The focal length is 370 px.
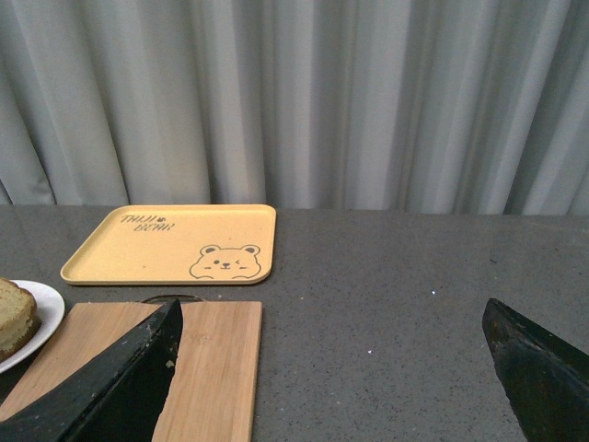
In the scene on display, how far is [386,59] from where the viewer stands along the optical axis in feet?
1.960

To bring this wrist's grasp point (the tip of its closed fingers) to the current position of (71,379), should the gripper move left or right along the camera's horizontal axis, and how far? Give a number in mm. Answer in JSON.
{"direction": "left", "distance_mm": 50}

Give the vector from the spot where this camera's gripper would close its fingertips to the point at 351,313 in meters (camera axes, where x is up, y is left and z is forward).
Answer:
(-0.091, -0.065, 0.373)

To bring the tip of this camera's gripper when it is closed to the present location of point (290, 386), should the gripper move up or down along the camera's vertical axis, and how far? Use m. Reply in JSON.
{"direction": "down", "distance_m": 0.145}

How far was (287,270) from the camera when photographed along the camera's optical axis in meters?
0.556

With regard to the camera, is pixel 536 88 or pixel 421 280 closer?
pixel 421 280

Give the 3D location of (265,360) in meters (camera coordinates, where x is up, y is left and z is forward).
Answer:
(-0.151, 0.033, 0.409)

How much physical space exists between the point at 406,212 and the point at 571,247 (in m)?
0.277

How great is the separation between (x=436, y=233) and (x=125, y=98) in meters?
0.593

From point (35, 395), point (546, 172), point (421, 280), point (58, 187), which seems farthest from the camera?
point (58, 187)

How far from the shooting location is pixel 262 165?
2.351 feet

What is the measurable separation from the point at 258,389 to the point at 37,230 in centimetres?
54.4

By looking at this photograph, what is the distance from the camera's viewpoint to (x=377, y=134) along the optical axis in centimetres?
66.3

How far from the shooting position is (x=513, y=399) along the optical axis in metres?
0.088

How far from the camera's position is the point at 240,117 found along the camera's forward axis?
25.37 inches

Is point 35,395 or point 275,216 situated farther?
point 275,216

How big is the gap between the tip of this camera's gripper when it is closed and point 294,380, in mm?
319

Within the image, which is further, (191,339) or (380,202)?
(380,202)

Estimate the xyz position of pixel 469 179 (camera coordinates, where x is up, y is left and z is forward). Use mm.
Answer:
(91, -342, 714)

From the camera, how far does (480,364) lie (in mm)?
403

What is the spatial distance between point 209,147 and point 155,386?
0.662 m

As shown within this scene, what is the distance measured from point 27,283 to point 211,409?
0.332 metres

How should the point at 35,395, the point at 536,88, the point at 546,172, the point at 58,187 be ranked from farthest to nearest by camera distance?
1. the point at 58,187
2. the point at 546,172
3. the point at 536,88
4. the point at 35,395

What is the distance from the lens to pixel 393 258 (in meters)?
0.582

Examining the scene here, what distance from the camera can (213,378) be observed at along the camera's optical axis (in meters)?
0.370

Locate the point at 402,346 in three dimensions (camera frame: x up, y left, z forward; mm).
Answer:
(-141, -125, 425)

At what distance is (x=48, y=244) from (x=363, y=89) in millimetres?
608
